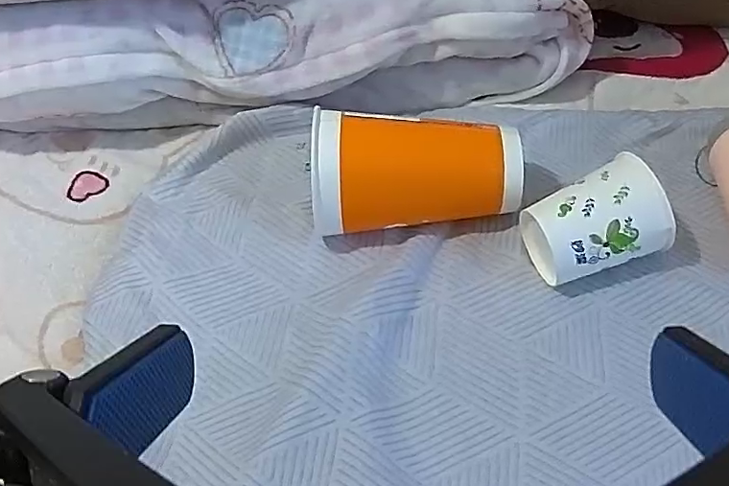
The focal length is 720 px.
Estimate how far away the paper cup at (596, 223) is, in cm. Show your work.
Actual span ≈ 5.7 cm
Edge pixels: (575, 181), (617, 265)
Span in the image = √((617 - 575)² + (265 - 181)²) = 94 px
Distance = focal length × actual span / span in the image = 720 × 5.7 / 94 = 43.7 cm
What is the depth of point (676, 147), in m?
0.536
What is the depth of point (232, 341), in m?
0.429
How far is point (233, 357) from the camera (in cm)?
42.2
